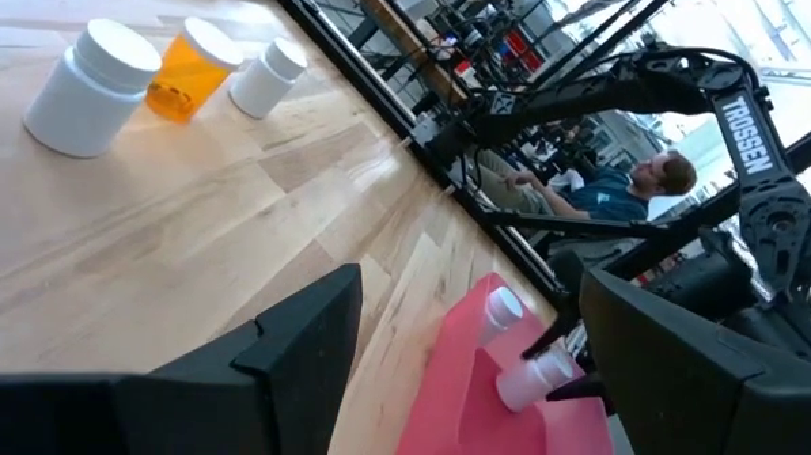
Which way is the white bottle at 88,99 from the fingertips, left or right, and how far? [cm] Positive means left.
+19.2
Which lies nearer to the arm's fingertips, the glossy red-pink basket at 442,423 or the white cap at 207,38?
glossy red-pink basket
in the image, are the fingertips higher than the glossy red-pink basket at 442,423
yes
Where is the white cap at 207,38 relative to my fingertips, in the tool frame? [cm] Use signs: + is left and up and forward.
[+17.5, +6.7, +23.6]
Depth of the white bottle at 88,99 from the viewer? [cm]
22.6
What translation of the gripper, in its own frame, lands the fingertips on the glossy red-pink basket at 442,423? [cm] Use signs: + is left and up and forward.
[+0.8, -15.5, +11.0]
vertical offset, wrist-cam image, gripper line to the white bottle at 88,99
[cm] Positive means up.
+3.4
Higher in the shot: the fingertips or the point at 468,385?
the fingertips
